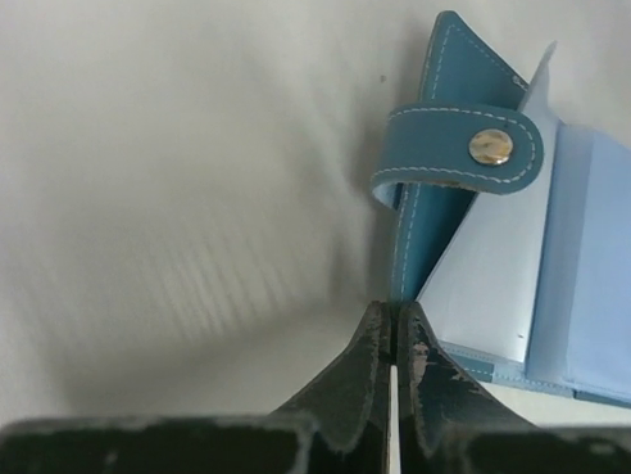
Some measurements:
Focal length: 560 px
Give me the range from the camera to point <591, 321>.
(A) 117mm
(B) 177mm
B
What is the depth value of point <66, 127>?
(A) 48mm
(B) 141mm
(C) 82mm
(D) 242mm
B
Distance of point <76, 272> from the lens?
(A) 138mm
(B) 81mm
(C) 48mm
A
What's the distance to point <597, 269> from the camera position?
(A) 179mm
(B) 807mm
(C) 380mm
(D) 1716mm
A
How long would a straight line from point <66, 127> to point <597, 269> be?
(A) 253mm
(B) 105mm
(C) 163mm
C
What's the spatial distance between point <554, 308> and point <591, 321>?
16mm
